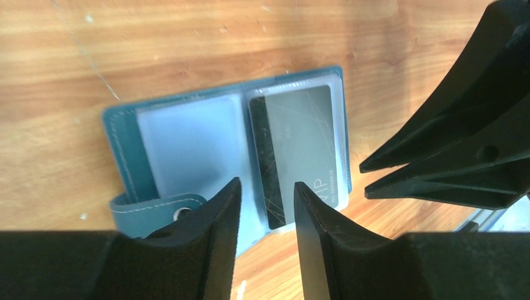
Is the tool tip left of the card holder seen at 186,140?

No

Going 3 cm along the direction the fingers point: short of the dark grey credit card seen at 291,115 still?

Yes

distance left right from fingers to the dark grey credit card? I need it in cm. Reply in plain English.

1.3 cm to the right or so.

After a 3 cm push forward along its pointing axis, is the end effector still shy of the card holder seen at 186,140?

No

